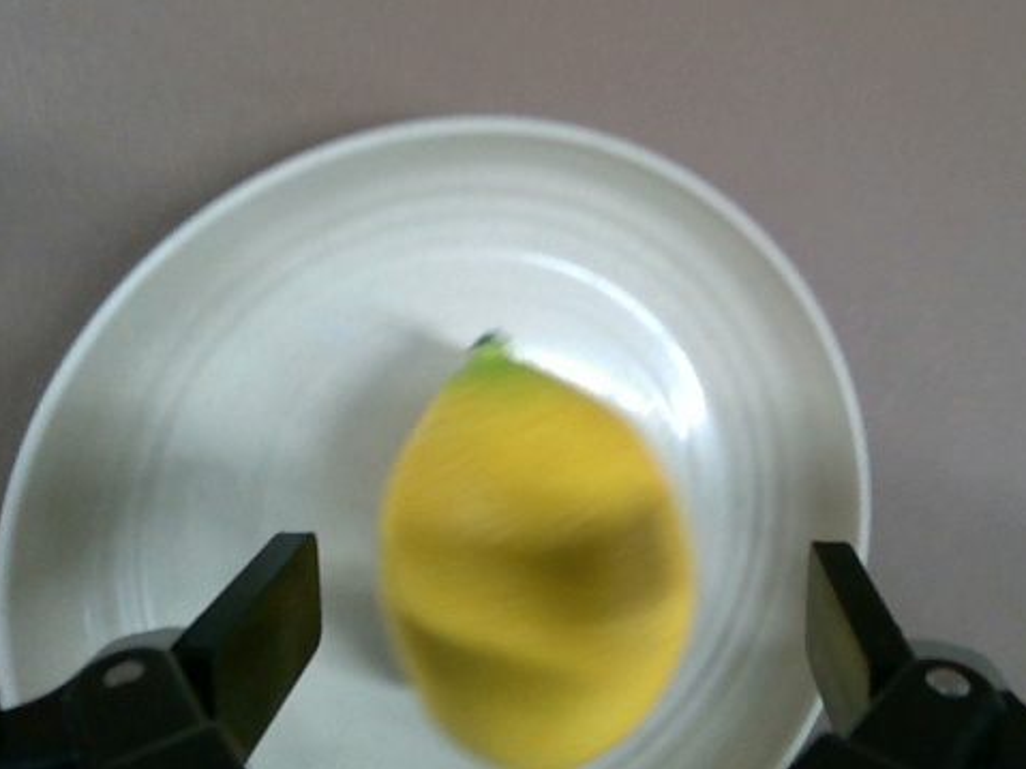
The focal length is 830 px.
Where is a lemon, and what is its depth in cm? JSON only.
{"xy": [540, 566], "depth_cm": 17.6}
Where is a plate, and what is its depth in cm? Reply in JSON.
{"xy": [206, 365], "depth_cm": 18.6}
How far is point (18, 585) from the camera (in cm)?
16.1
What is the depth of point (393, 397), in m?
0.203
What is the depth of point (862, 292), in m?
0.252
